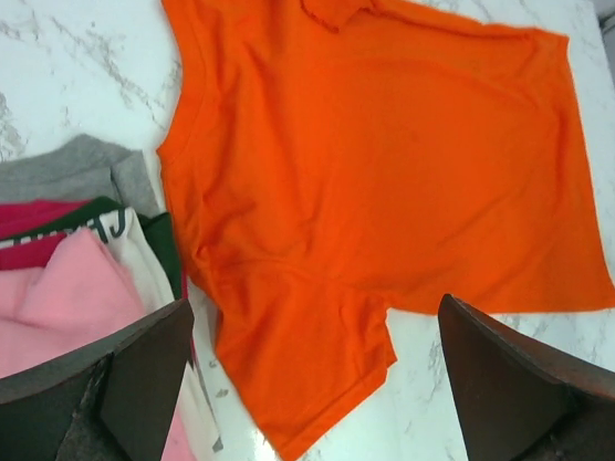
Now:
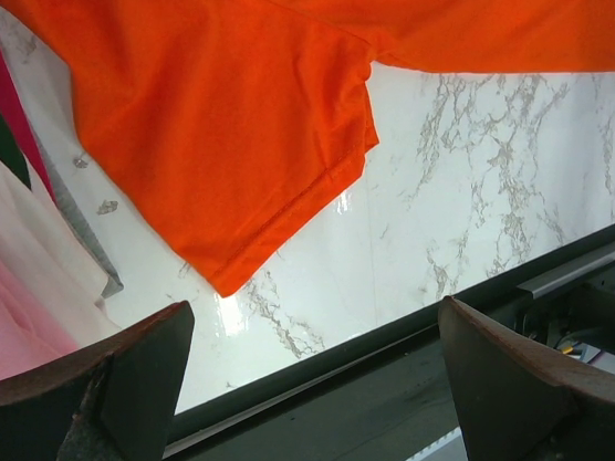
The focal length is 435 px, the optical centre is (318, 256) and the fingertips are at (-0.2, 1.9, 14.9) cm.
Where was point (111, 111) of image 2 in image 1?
[235, 336]
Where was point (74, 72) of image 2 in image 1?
[223, 315]
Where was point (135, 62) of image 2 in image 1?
[252, 310]
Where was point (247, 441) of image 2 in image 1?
out of view
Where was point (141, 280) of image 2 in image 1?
[234, 444]
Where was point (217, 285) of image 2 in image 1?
[282, 454]
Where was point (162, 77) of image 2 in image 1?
[264, 319]
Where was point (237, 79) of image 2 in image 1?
[305, 320]
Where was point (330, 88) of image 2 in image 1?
[361, 325]
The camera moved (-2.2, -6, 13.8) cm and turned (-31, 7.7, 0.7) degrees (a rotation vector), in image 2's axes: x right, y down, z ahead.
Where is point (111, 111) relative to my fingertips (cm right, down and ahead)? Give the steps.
Same point in image 1: (235, 336)
Lens distortion: too large to triangulate
Depth by eye ~ 20.3 cm
Right of the camera = (x - centre x) * depth / focal length = (111 - 318) * 20.3 / 435 = -9.7 cm
Down from the camera = (y - centre y) * depth / focal length = (111 - 256) * 20.3 / 435 = -6.8 cm
Offset = (right, down, depth) - fingertips = (-9.7, -6.8, 20.3) - (-0.2, 1.9, 14.9) = (-9.5, -8.7, 5.4) cm
Between the fingers? no
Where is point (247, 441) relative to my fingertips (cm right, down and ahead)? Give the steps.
Same point in image 1: out of view, so can't triangulate
Depth by eye ~ 30.8 cm
Right of the camera = (x - centre x) * depth / focal length = (247 - 318) * 30.8 / 435 = -5.0 cm
Down from the camera = (y - centre y) * depth / focal length = (441 - 256) * 30.8 / 435 = 13.1 cm
Offset = (right, down, depth) - fingertips = (-5.0, 13.1, 30.8) - (-0.2, 1.9, 14.9) = (-4.8, 11.2, 15.9) cm
Between the fingers? no
